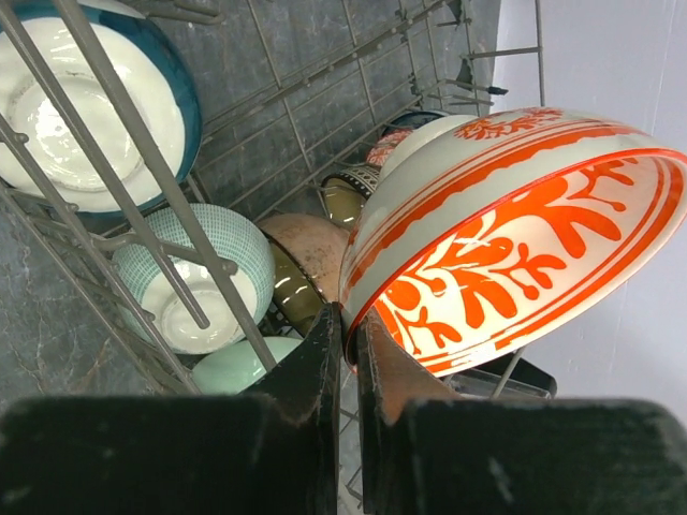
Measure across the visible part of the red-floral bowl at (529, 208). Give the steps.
Real size ≈ 8.6 cm
Edges: (346, 321), (655, 139)
Size in the image = √((655 − 346)² + (321 − 139)²) = 359 px
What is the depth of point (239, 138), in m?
0.419
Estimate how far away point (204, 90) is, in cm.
38.5
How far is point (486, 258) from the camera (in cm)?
19.2
